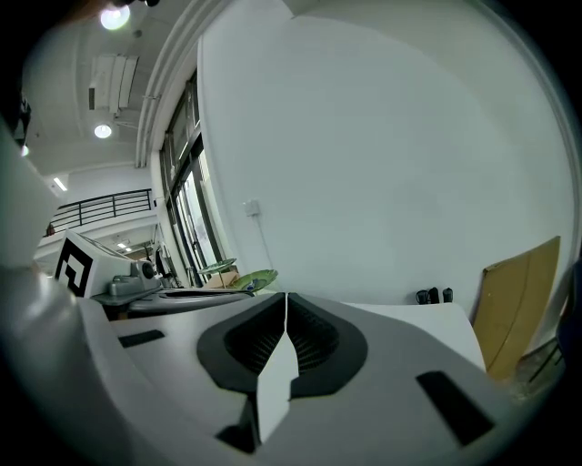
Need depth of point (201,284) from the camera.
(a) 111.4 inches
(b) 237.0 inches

a

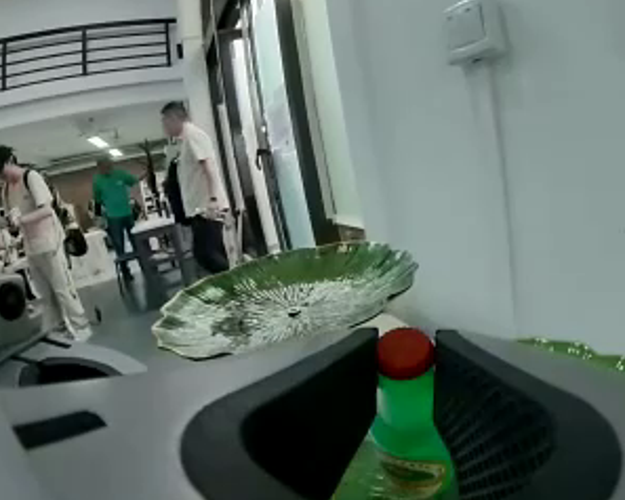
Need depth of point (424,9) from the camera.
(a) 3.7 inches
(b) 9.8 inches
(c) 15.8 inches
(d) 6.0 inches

c

